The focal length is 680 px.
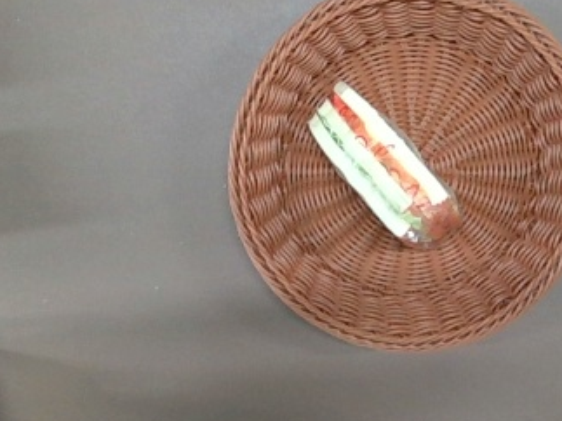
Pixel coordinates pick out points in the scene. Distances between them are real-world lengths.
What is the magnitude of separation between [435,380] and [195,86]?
338mm

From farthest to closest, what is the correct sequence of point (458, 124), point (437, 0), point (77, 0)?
point (77, 0)
point (458, 124)
point (437, 0)

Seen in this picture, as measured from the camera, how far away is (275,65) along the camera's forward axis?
0.532 meters

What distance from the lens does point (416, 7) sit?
53.1 cm

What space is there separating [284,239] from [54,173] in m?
0.213

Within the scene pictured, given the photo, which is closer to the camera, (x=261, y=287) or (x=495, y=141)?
(x=495, y=141)

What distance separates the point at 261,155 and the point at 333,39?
0.108 meters

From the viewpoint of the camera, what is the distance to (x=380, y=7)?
0.530m

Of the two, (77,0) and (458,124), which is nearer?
(458,124)

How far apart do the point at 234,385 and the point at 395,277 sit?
0.183 m

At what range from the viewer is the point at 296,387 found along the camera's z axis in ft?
2.025

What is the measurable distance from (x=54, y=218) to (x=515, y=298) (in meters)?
0.408

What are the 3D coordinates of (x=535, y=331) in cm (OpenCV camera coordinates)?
(23.2, 11.0, 59.1)

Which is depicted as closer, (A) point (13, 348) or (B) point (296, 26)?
(B) point (296, 26)

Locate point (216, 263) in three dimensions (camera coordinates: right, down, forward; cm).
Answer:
(-5.7, 4.9, 61.2)

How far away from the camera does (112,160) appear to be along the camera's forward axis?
61.1 centimetres

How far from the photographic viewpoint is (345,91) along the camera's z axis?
54.5cm

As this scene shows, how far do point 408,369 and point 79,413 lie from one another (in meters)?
0.313

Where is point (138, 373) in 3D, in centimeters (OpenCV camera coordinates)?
(-13.2, 15.2, 62.9)

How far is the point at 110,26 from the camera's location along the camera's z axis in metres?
0.599

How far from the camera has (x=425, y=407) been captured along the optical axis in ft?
1.994

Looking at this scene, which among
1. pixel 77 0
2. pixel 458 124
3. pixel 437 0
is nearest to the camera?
pixel 437 0

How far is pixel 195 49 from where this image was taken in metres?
0.595
